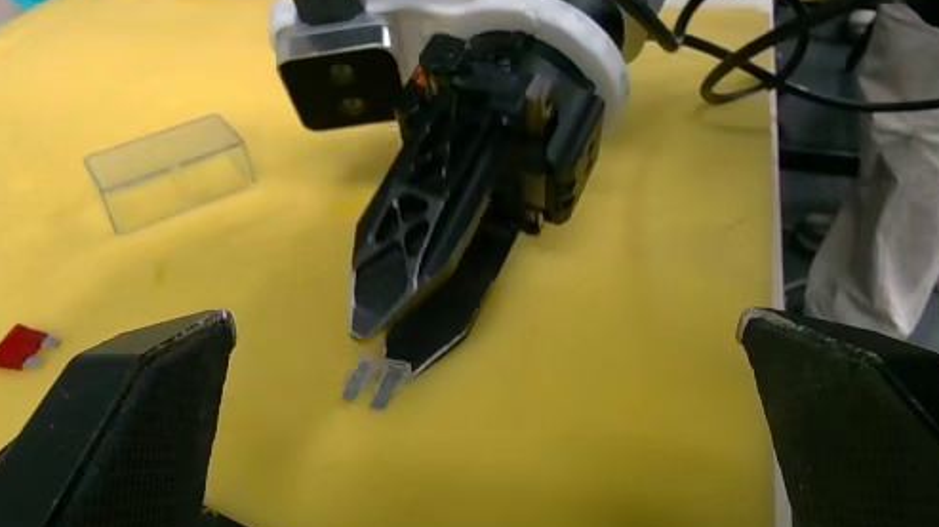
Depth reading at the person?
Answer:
0.948 m
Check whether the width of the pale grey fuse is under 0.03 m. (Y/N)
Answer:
Y
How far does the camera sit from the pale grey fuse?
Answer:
0.235 m
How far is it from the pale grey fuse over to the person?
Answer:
1.001 m
